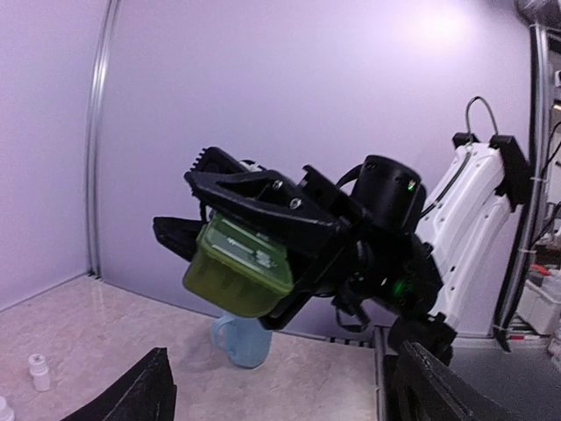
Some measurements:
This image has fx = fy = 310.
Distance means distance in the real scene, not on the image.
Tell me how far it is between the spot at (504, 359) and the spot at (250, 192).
24.3 inches.
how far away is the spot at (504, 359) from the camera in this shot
17.9 inches.
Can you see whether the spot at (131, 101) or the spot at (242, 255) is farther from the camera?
The spot at (131, 101).
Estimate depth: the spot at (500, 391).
14.4 inches.
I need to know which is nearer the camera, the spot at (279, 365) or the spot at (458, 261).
The spot at (458, 261).
